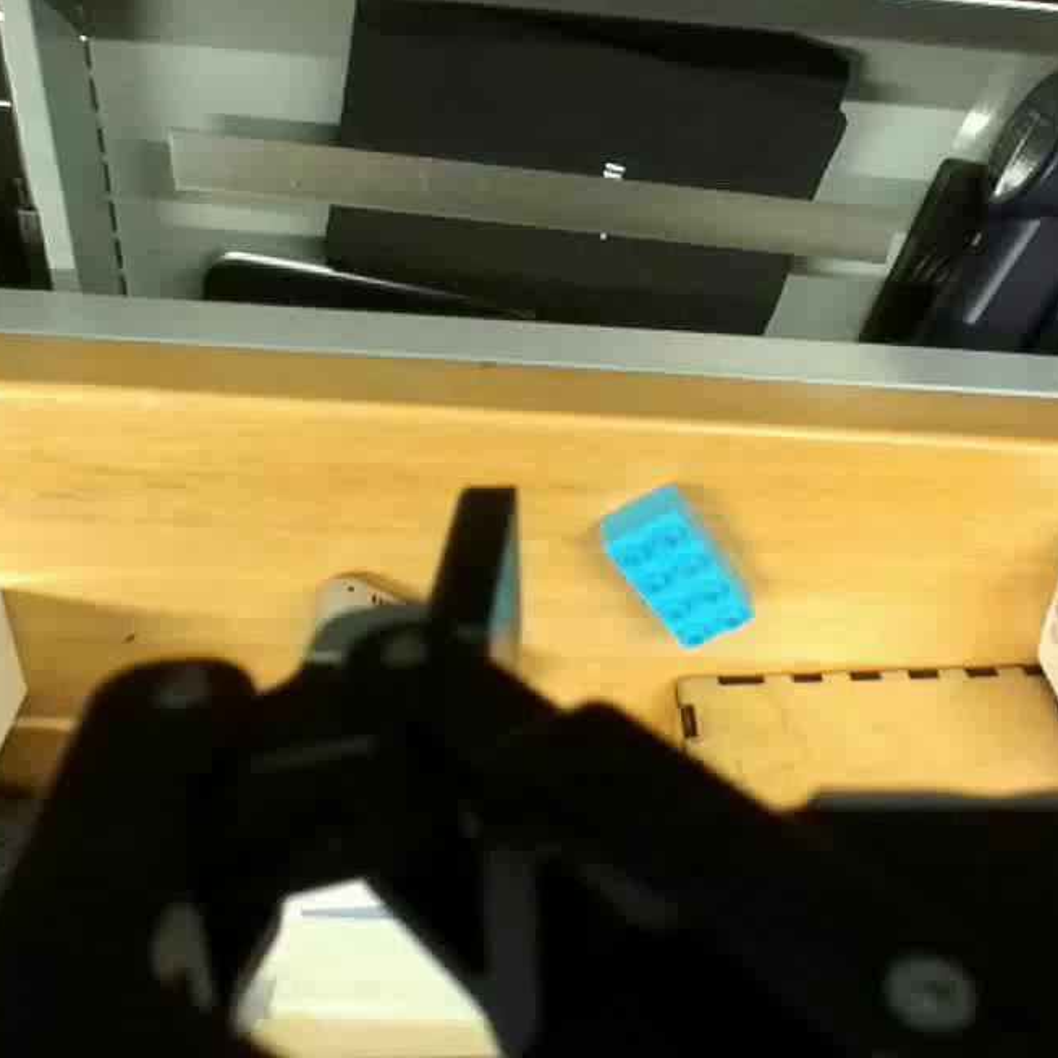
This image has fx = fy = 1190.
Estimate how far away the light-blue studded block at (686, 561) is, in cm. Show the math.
Physical size ≈ 4.1 cm
Edges: (639, 595), (715, 542)
Apparent size = √((715 − 639)² + (595 − 542)²) = 93 px
Depth = focal length × physical size / apparent size = 1190 × 4.1 / 93 = 52.5 cm
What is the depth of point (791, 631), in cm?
55.5
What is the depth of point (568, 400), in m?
0.478
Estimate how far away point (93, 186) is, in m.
0.504
